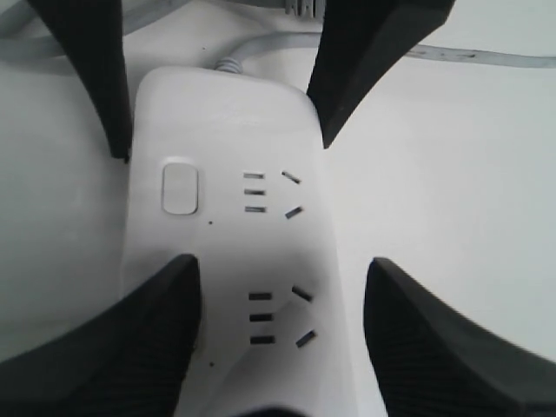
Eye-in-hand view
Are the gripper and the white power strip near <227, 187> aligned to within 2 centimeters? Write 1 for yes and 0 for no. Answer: 0
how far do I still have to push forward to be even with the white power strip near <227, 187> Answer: That'd be 2.3 centimeters.
